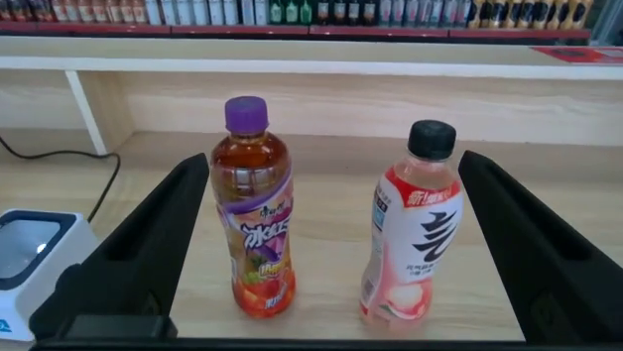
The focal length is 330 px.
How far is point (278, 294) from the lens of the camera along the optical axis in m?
0.307

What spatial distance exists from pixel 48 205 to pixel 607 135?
1006mm

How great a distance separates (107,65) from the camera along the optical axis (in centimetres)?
48.1

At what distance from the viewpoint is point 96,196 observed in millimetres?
482

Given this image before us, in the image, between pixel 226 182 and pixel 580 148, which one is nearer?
pixel 226 182

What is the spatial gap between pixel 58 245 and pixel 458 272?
0.438 metres

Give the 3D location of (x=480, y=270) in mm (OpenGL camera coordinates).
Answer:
(211, -119, -402)

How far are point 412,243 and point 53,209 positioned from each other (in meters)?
0.491

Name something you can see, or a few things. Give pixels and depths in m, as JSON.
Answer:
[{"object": "pink bottle", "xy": [413, 225], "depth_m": 0.232}, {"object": "tea bottle", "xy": [256, 206], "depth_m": 0.233}]

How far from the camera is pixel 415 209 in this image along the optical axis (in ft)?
0.751

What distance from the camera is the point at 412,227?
234mm

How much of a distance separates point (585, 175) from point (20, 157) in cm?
102.6

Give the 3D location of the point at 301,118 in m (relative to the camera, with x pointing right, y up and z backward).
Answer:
(-0.020, 0.109, -0.627)

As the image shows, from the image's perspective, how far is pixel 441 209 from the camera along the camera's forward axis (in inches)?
8.87

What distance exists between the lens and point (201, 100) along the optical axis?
2.010 feet

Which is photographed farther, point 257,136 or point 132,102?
point 132,102

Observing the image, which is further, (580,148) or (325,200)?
(580,148)

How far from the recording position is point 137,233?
85mm
